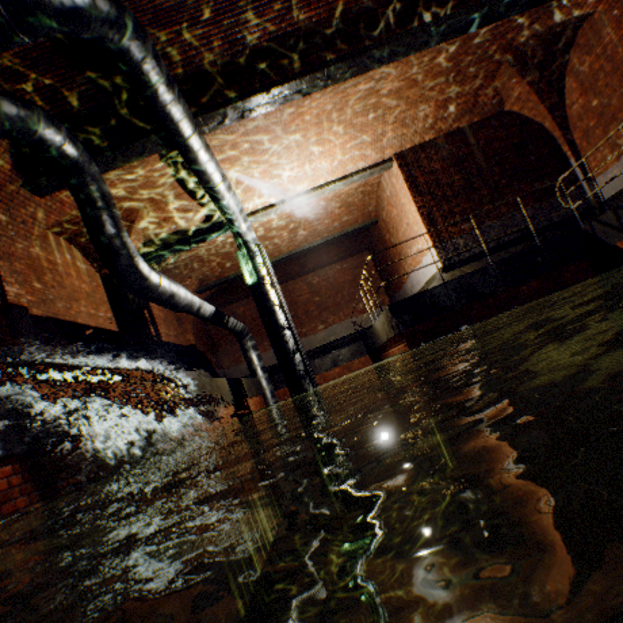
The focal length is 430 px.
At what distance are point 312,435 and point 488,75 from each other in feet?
35.3

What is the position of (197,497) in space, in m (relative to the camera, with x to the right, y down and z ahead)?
(-1.91, 3.16, 7.26)

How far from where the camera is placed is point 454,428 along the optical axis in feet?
32.0

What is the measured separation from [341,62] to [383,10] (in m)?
1.08

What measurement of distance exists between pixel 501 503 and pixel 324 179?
32.0ft

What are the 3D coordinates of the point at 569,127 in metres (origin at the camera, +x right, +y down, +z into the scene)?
(7.61, -5.35, 12.70)

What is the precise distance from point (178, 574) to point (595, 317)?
33.1 ft

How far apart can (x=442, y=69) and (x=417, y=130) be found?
220 cm

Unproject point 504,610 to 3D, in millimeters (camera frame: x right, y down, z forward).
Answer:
(2924, 4521, 6226)

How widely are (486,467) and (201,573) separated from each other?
20.9 ft

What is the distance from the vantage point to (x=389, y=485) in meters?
13.6

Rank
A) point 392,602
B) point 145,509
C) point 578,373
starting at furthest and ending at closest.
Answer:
1. point 578,373
2. point 392,602
3. point 145,509

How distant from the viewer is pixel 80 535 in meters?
4.57

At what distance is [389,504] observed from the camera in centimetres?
1203

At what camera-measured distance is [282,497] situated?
13265 millimetres

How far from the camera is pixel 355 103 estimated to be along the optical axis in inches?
417

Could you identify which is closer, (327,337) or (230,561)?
(230,561)

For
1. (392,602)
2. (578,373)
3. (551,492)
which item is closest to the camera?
(392,602)

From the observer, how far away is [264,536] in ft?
32.7

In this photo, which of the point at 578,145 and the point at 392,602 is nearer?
the point at 392,602

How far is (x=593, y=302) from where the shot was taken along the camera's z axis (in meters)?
10.0

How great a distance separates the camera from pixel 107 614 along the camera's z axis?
14.6 feet
